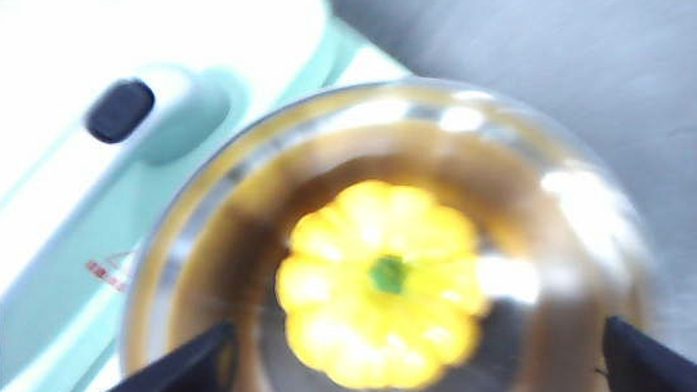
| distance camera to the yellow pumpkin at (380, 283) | 20.0 cm. |
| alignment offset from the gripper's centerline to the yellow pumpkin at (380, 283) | Left by 1.4 cm and down by 2.7 cm. |
